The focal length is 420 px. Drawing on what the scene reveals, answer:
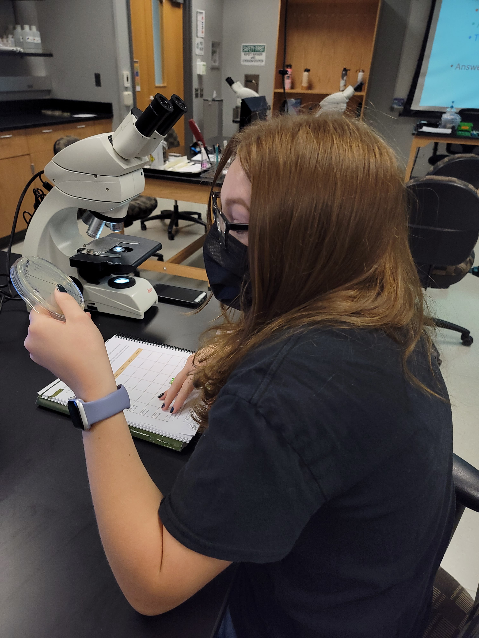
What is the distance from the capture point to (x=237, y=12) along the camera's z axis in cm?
528

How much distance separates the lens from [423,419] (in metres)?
0.49

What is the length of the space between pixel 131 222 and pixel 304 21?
131 inches

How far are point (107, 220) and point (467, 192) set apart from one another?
1.63m

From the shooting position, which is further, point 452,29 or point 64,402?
point 452,29

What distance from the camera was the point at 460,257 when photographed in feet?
7.06

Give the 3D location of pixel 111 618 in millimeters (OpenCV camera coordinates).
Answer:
(-155, 363, 505)

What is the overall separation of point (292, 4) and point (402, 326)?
541cm

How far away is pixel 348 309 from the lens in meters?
0.51

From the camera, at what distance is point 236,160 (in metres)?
0.57

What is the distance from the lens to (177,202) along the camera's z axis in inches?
166

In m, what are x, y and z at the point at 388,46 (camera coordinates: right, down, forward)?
(1.66, -3.06, 4.66)

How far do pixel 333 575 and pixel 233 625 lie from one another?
265 mm

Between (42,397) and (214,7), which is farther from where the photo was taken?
(214,7)

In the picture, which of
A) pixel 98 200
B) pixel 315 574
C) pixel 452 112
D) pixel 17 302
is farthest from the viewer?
pixel 452 112

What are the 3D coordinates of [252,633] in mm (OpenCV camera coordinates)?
(20, 474, 627)

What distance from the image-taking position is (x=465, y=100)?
4457 mm

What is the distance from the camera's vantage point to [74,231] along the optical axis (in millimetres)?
1216

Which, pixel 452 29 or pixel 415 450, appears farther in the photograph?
pixel 452 29

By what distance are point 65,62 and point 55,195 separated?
4.19 meters

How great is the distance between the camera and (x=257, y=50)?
5.36 metres

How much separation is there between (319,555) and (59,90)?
521 cm

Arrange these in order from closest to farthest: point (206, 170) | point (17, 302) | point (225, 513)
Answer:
1. point (225, 513)
2. point (17, 302)
3. point (206, 170)
